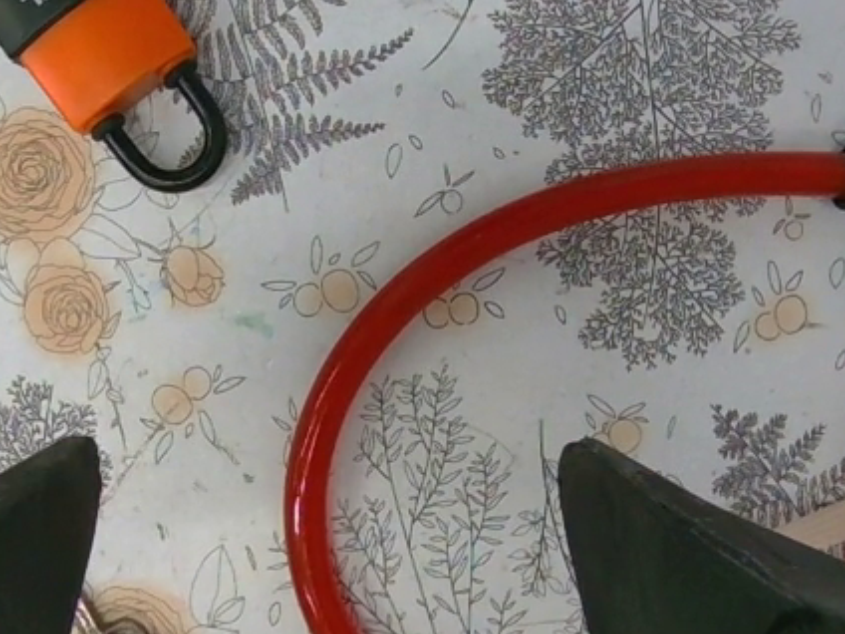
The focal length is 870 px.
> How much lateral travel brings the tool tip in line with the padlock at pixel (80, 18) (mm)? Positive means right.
-67
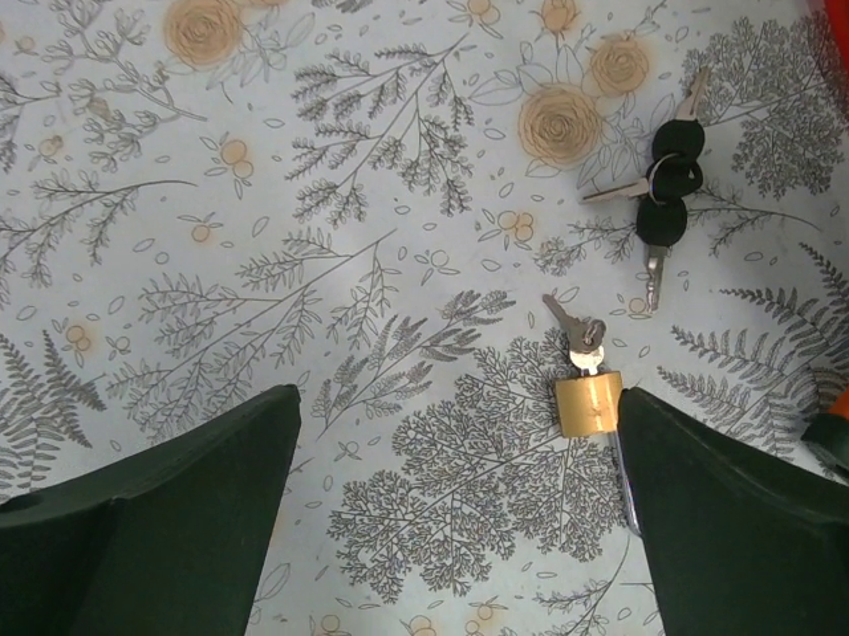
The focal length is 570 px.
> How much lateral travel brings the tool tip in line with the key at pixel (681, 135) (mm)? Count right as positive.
99
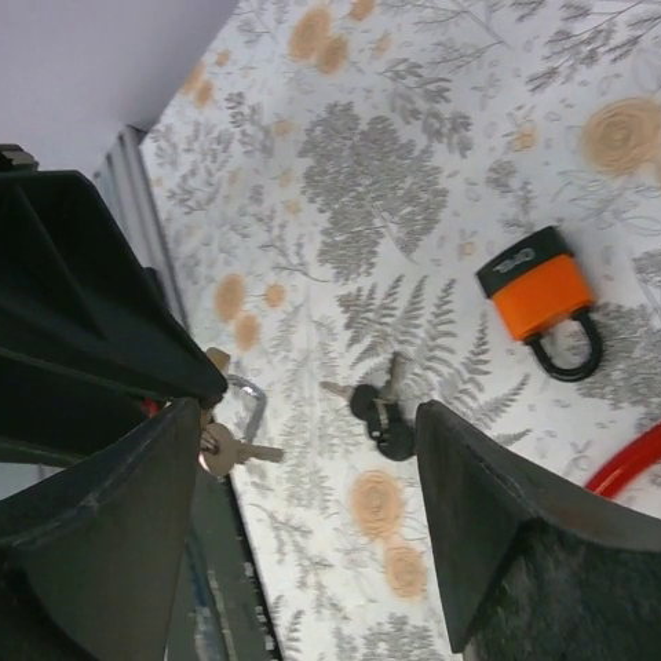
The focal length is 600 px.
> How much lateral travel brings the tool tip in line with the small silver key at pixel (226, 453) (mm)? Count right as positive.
-25
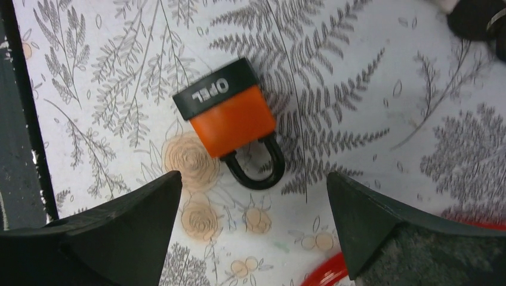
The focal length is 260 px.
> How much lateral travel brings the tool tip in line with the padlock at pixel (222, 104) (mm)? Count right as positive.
-16
